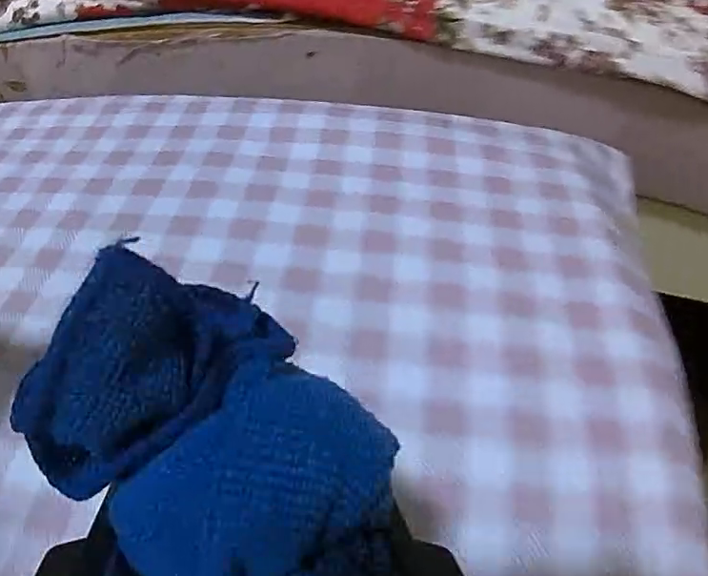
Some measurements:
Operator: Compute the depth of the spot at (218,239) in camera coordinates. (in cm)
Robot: It's 24.7 centimetres away.
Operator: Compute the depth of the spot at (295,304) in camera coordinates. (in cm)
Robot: It's 22.0 centimetres away.
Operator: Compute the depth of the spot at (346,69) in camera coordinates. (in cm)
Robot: It's 39.0 centimetres away.
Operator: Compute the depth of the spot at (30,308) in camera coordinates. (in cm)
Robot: It's 21.2 centimetres away.
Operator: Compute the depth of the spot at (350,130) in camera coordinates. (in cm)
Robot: It's 32.0 centimetres away.
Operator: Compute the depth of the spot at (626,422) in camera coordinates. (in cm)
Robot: It's 18.7 centimetres away.
